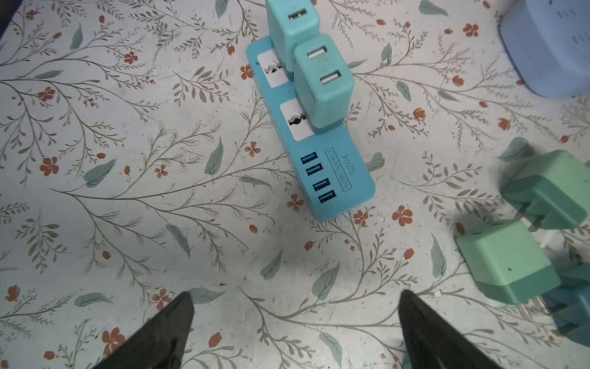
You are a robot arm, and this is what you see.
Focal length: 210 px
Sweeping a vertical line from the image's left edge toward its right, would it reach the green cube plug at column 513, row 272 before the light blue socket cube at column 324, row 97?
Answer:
no
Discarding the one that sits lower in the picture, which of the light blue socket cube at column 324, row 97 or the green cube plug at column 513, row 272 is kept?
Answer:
the light blue socket cube
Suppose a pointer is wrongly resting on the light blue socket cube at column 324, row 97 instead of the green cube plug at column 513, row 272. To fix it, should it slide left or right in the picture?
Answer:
right
